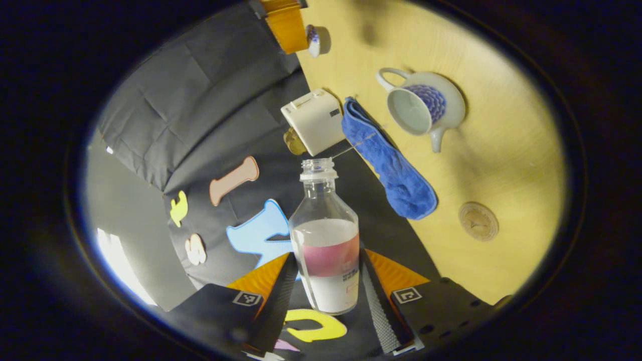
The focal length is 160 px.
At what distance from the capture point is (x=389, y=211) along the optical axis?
480 millimetres

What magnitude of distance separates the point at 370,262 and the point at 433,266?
53.1 centimetres

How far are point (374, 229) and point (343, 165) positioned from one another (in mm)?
267

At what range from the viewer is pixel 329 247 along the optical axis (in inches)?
4.17

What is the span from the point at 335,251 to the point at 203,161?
626 millimetres

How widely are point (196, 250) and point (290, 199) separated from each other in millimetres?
599

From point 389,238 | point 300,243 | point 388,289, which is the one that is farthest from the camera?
point 389,238

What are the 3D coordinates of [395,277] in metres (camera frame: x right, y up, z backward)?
(0.049, -0.071, -0.082)

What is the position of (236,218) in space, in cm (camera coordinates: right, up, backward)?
(-32.9, -15.1, -54.2)

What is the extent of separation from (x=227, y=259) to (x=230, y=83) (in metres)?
0.82

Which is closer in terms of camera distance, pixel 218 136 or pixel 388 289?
pixel 388 289

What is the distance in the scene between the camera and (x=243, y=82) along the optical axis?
460 mm

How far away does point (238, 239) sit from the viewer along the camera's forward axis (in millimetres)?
521

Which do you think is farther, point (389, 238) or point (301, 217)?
point (389, 238)

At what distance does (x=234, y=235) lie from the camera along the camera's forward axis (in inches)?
20.79

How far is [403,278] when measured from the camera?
0.08 metres

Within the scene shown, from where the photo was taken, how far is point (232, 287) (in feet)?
0.23

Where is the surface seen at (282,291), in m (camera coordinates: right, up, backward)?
(-0.026, -0.079, -0.079)

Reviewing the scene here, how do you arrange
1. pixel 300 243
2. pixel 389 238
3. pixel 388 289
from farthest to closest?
pixel 389 238
pixel 300 243
pixel 388 289

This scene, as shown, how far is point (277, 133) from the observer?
0.52 meters

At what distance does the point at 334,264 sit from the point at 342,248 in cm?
1.7

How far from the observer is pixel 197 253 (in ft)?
1.76

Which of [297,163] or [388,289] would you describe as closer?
[388,289]
